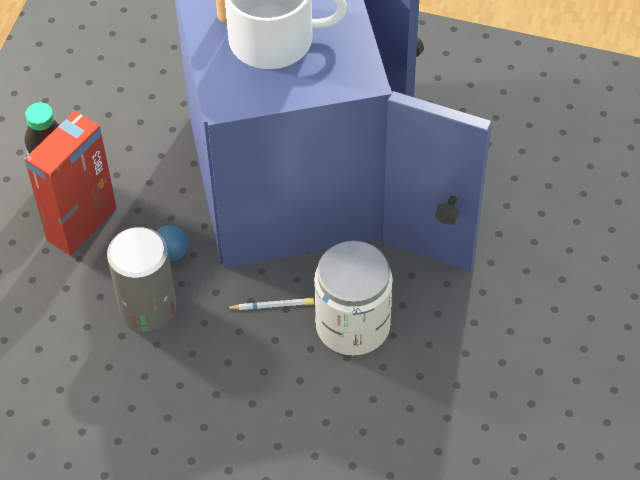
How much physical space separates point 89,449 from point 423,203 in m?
0.459

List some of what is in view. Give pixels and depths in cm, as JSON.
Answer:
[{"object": "ball", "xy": [174, 241], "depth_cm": 188.2}, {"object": "can", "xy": [142, 278], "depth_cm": 176.4}]

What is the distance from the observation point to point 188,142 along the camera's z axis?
2.011m

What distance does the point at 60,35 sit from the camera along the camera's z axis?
2111 millimetres

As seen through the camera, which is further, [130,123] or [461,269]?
[130,123]

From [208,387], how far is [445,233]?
12.63 inches

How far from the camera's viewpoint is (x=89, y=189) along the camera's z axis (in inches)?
73.85

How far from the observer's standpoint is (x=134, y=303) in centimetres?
180.7

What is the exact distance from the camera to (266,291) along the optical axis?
6.195 feet

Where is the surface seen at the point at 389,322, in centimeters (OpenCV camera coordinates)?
(7.8, 9.3, 183.2)

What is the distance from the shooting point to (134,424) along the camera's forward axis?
1.794 meters

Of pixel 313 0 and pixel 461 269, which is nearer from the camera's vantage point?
pixel 313 0

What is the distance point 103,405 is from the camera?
180.7 cm

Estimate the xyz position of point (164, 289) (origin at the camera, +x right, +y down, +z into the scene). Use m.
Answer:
(-0.173, 0.055, 1.806)

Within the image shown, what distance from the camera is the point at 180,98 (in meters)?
2.050

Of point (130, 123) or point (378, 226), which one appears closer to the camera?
point (378, 226)

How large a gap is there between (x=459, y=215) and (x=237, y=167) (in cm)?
24.9

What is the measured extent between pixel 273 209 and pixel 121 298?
197 mm
